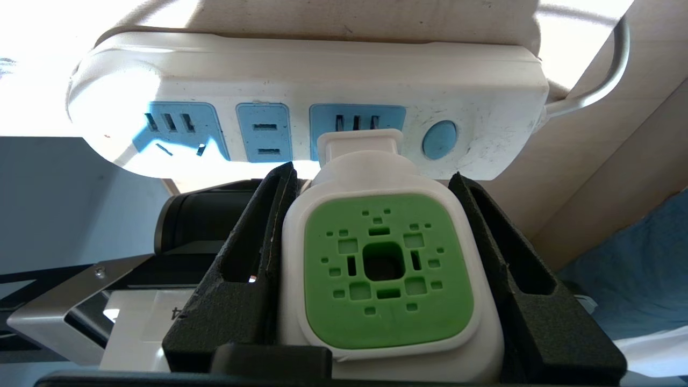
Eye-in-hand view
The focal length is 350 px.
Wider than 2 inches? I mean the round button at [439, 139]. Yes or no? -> No.
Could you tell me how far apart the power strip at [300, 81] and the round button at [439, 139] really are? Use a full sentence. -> The distance separating the power strip at [300, 81] and the round button at [439, 139] is roughly 2.9 inches.
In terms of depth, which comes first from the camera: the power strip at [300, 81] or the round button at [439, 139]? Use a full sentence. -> Between the power strip at [300, 81] and the round button at [439, 139], the one more in the foreground is the power strip.
